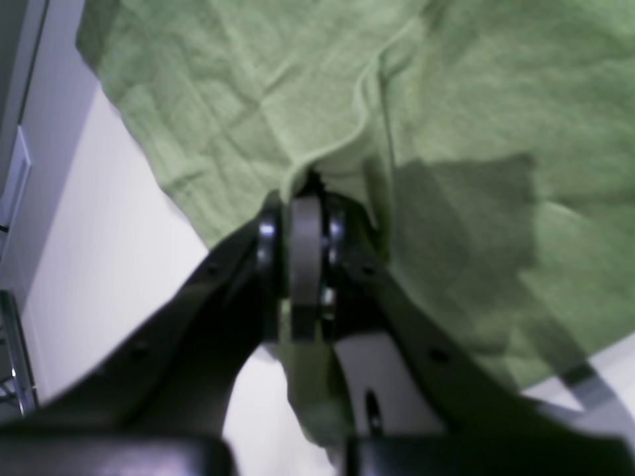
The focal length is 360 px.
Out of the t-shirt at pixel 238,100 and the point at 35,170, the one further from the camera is the point at 35,170.
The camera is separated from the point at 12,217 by 412 mm.
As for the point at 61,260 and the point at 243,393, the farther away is the point at 61,260.
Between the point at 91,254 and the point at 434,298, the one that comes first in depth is the point at 434,298.
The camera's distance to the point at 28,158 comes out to 373 mm.
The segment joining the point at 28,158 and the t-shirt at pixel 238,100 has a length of 338 mm.
